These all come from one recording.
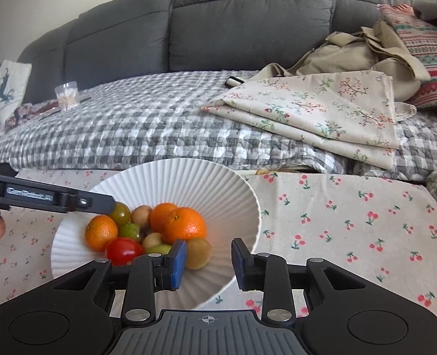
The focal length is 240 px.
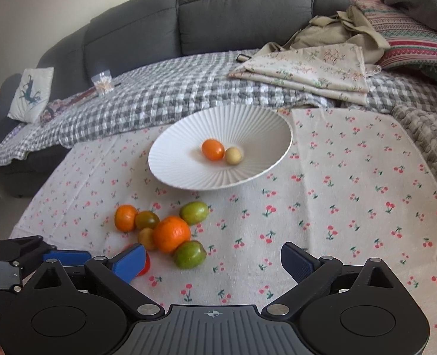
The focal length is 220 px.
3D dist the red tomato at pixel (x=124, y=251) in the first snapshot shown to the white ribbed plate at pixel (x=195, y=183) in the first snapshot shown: 11.8cm
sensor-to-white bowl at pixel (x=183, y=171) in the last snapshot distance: 31.3cm
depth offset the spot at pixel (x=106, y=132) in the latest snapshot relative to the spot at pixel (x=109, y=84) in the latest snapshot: -15.2cm
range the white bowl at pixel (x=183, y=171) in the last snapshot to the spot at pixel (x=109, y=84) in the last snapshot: 58.5cm
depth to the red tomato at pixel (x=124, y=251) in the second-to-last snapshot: 19.1cm
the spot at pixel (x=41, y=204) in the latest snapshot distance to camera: 37.8cm
